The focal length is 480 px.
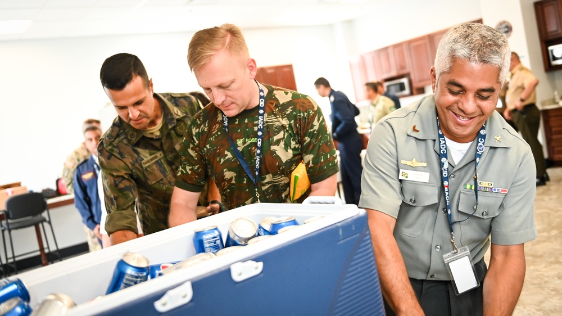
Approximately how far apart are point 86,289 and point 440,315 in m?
1.09

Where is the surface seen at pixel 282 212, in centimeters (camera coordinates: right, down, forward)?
(0, 13, 116)

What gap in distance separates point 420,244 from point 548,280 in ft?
7.18

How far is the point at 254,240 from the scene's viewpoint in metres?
0.94

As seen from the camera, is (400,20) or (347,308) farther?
(400,20)

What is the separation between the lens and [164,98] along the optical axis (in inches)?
82.2

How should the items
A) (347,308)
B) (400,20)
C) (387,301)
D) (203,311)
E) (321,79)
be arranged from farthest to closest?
(400,20) > (321,79) > (387,301) > (347,308) > (203,311)

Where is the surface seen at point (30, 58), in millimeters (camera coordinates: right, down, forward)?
(-3966, -1577, 7520)

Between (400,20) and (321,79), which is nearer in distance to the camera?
(321,79)

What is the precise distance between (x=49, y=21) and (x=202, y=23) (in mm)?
2704

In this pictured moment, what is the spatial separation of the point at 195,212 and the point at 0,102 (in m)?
6.90

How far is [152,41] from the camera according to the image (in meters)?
8.70

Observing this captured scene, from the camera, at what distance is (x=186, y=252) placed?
3.75 feet

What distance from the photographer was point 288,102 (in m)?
1.69

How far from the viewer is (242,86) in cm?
157

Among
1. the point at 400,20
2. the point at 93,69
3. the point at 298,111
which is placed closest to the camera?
the point at 298,111

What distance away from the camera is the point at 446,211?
4.93 feet

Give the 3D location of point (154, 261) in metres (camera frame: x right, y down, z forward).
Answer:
(-0.29, 0.24, 1.10)

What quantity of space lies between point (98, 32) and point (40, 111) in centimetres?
159

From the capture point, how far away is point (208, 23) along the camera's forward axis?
8.58 m

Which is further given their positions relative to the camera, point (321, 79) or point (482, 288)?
point (321, 79)

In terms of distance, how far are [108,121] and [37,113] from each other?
364 centimetres

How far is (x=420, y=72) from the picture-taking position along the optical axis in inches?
352
